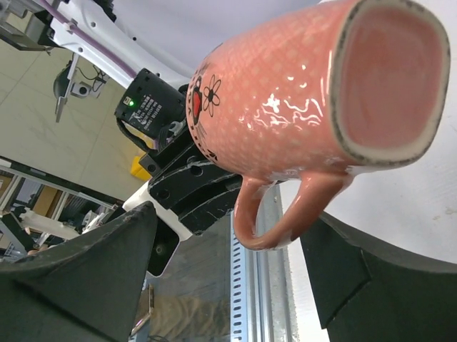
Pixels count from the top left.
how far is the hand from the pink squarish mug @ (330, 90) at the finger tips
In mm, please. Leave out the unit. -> 97
